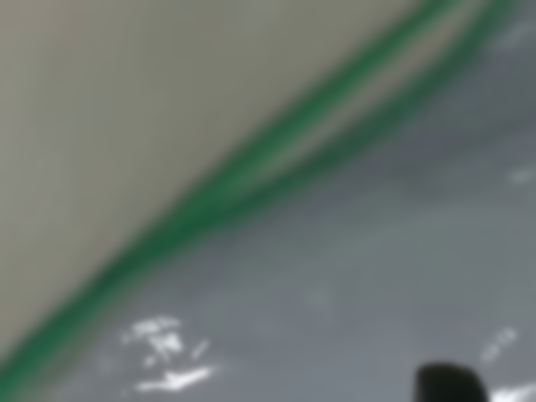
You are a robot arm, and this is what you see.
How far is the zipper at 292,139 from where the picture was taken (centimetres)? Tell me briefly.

Depth: 36.5 cm.

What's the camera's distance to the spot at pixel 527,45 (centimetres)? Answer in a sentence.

Its depth is about 35.9 cm.

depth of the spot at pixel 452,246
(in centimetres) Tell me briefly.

Roughly 34.4 cm from the viewpoint.

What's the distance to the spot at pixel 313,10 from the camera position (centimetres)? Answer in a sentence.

It's roughly 38.0 cm from the lens.

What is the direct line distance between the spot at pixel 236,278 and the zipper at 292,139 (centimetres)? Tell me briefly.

Straight line: 5.6 cm.

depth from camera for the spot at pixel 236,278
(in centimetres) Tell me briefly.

Close to 35.3 cm.

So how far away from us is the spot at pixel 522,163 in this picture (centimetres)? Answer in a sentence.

That's 34.5 cm.

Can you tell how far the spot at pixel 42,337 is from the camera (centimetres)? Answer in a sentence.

It's about 35.9 cm away.

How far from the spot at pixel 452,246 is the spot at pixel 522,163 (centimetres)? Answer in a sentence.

I'd say 3.9 cm.

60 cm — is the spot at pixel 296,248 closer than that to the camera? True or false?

True

